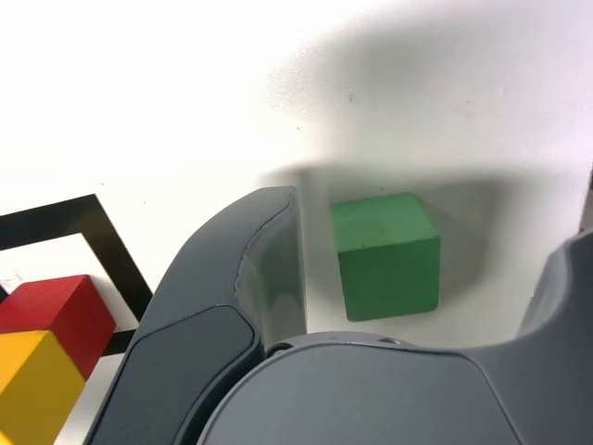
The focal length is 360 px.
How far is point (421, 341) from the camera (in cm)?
22.5
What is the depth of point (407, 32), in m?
0.138
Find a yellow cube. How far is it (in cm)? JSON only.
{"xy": [32, 380], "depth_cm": 15.2}
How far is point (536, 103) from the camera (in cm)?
15.2
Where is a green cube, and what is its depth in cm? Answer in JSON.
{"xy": [384, 256], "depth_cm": 14.2}
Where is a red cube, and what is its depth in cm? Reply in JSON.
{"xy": [55, 307], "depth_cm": 17.6}
